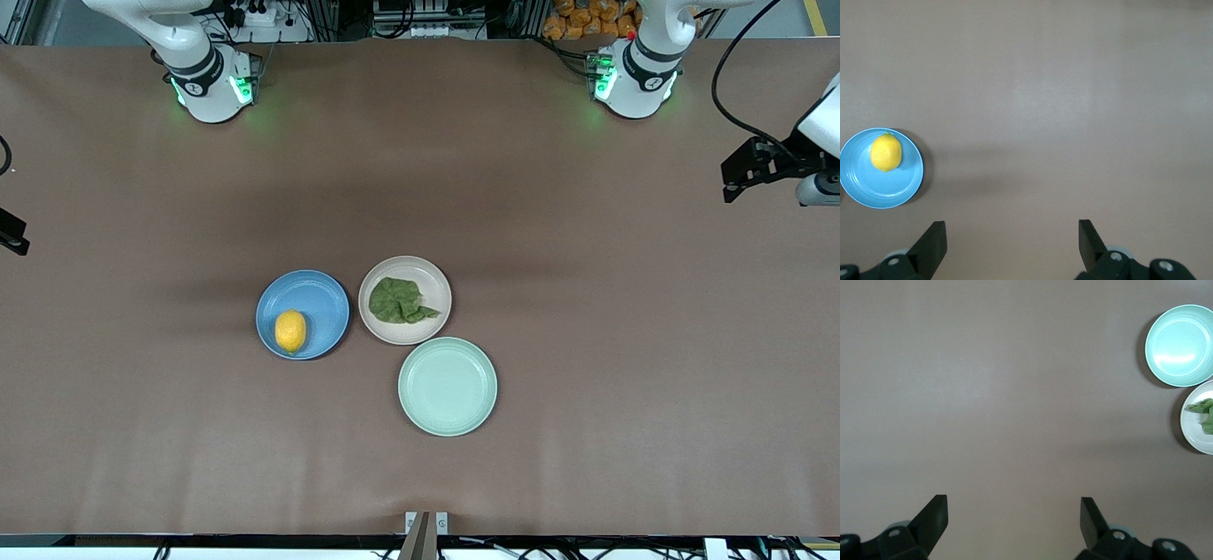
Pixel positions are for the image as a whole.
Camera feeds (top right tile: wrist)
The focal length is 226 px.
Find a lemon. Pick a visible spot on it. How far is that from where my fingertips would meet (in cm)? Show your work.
Where the fingertips would meet: at (1013, 223), depth ≈ 16.4 cm
Lemon: at (887, 153), depth ≈ 50.6 cm
Ahead = object depth − fingertip depth = 50.6 − 16.4 = 34.2 cm
Right of the fingertips ≈ -30.8 cm
Down from the fingertips ≈ -3.2 cm
Total distance = √(ahead² + right² + down²) = √(34.2² + (-30.8)² + (-3.2)²) = 46.1 cm
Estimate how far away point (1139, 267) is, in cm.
10.4
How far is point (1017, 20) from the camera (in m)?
0.561
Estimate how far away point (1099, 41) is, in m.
0.577
